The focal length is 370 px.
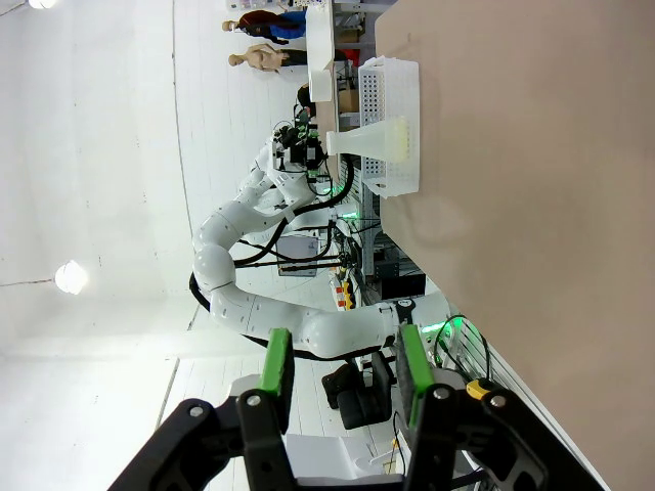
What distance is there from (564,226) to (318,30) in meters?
1.724

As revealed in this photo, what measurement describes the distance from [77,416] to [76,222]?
2359 mm

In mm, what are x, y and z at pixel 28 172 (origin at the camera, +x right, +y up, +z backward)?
(-3641, 952, -3382)

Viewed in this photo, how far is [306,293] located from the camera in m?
3.893

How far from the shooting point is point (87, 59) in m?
3.187

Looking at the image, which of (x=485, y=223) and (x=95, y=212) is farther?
(x=95, y=212)

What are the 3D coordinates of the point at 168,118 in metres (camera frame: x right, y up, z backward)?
(-1.767, 1.460, -3.656)

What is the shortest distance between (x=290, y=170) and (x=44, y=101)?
4168 millimetres

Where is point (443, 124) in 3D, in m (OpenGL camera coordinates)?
(0.198, 0.220, -0.600)

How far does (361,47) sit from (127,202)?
304.7cm

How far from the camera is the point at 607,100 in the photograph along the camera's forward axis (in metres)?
0.252

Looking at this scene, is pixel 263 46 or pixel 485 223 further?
pixel 263 46

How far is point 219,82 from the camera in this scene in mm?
3627

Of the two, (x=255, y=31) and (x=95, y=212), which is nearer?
(x=255, y=31)

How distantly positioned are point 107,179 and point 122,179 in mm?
185

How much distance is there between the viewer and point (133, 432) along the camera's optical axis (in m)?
2.452

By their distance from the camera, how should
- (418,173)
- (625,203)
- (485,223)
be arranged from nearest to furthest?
(625,203)
(485,223)
(418,173)

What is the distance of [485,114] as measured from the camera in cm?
46.6

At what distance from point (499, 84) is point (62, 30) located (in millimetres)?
4792

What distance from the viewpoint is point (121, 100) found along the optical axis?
345.8 centimetres

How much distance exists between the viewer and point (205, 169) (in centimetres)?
393.2

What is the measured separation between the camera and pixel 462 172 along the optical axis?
0.564 metres

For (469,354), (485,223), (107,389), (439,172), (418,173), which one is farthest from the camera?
(107,389)
